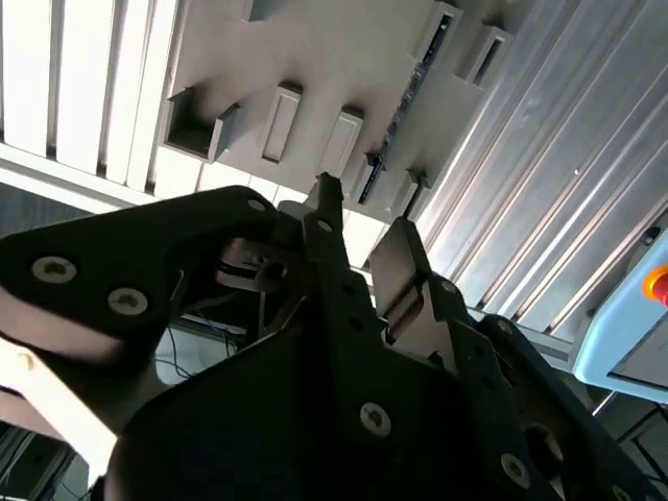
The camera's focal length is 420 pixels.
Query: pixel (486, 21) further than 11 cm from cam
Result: yes
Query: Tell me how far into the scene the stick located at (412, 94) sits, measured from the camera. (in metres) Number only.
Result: 0.282
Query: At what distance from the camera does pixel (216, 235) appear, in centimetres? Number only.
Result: 9.8
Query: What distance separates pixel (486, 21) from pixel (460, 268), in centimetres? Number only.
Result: 20.0
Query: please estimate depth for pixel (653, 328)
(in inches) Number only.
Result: 14.1
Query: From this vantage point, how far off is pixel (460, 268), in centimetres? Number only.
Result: 37.6
